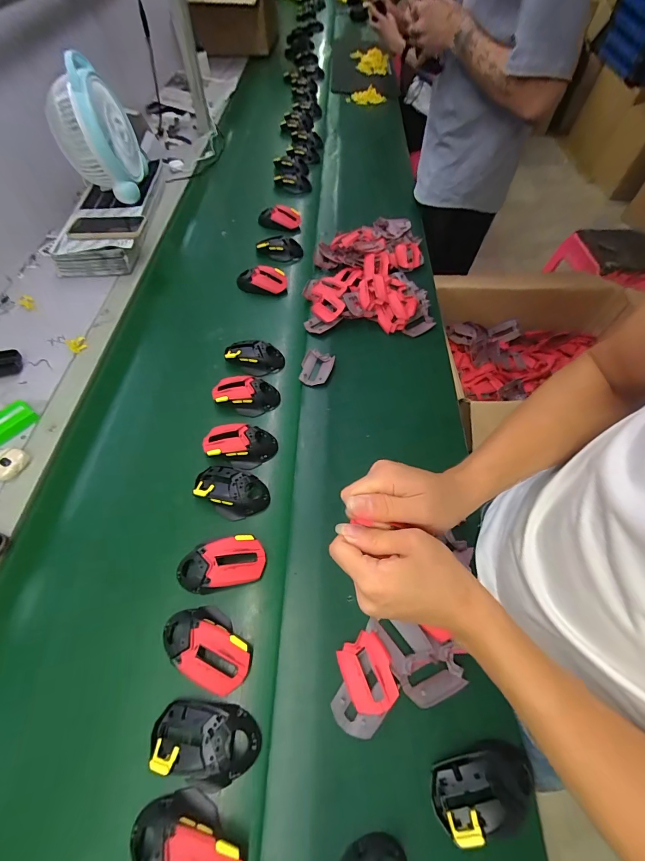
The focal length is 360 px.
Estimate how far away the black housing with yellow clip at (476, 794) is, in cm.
39.6
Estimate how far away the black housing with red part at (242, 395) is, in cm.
66.4
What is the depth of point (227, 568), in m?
0.490
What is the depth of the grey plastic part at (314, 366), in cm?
71.1
